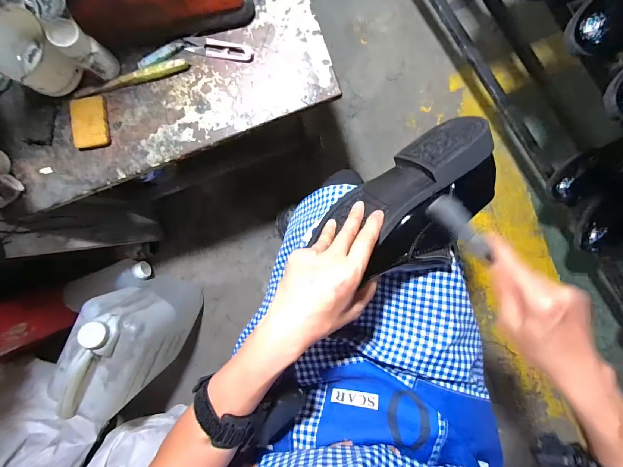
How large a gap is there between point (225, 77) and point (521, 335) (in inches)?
18.97

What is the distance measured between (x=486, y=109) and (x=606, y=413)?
75.0cm

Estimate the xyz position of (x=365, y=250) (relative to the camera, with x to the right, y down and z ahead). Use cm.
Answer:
(4.7, 1.5, 25.8)

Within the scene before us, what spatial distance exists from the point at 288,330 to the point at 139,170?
1.174 ft

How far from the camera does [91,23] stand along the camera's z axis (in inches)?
15.90

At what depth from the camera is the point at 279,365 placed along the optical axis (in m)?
0.248

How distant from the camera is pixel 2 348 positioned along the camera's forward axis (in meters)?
0.651

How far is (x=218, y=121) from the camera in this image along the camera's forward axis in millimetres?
437

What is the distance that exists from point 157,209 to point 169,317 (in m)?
0.301

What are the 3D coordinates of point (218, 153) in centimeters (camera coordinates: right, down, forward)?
(-24.7, -21.4, 78.7)

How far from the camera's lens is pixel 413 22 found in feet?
2.526

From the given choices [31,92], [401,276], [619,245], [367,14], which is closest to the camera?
[401,276]

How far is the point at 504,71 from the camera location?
0.782 m

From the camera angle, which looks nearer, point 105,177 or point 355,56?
point 105,177

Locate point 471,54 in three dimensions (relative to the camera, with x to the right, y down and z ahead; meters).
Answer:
(0.357, -0.399, 0.659)

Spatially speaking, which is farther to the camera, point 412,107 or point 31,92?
point 412,107

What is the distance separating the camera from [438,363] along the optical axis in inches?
13.26

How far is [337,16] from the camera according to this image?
0.789m

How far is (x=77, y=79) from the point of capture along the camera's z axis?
43.3cm

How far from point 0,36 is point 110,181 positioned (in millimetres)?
228

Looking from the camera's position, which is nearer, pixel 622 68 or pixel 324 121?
pixel 622 68

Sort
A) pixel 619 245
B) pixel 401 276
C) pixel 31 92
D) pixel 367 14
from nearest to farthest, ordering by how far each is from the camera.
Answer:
pixel 401 276
pixel 31 92
pixel 619 245
pixel 367 14

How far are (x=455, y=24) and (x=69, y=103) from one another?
766mm
